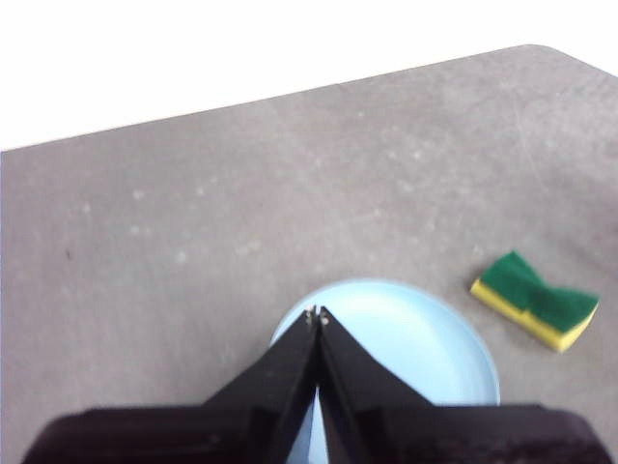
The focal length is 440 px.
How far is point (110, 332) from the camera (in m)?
0.442
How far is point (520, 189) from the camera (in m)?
0.637
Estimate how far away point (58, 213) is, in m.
0.575
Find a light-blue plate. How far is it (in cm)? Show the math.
Pixel: (412, 333)
Edges: (302, 300), (495, 372)
Apparent span = √((495 − 302)² + (372 − 300)²) = 206 px
Real span ≈ 19.3 cm
Distance from the camera = focal length × real span / apparent span = 440 × 19.3 / 206 = 41.2 cm
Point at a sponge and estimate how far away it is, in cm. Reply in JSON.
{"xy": [554, 313], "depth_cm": 43.4}
